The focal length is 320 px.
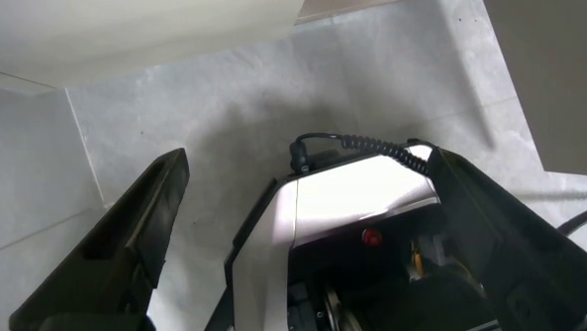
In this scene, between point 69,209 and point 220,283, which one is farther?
point 220,283

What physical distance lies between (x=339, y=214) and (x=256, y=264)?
0.459 ft

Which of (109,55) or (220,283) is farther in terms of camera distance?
(220,283)

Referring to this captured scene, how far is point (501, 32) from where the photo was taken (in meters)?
0.62

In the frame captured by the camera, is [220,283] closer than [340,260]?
No

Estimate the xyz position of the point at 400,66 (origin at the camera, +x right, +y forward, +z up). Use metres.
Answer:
(0.233, 0.721, 0.216)

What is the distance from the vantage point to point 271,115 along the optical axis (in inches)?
26.80

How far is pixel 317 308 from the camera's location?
52.9 cm

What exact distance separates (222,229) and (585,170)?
27.66 inches

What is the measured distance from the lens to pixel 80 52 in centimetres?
35.7

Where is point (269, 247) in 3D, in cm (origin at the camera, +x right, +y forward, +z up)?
(-3.6, 45.6, -11.7)

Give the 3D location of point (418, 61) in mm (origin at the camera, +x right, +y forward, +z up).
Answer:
(274, 727, 229)

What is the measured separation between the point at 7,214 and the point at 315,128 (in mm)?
534

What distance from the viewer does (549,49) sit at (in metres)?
0.55

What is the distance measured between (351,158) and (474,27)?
1.699 ft

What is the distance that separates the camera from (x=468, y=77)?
750 millimetres

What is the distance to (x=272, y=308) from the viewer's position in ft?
1.52

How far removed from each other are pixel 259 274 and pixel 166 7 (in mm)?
352

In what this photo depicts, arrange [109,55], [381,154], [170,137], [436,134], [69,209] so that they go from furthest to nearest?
[436,134]
[170,137]
[69,209]
[381,154]
[109,55]

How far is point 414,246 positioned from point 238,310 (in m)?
0.29

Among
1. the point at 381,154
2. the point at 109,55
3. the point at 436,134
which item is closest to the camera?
the point at 109,55

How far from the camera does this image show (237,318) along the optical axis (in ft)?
1.55

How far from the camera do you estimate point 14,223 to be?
16.48 inches
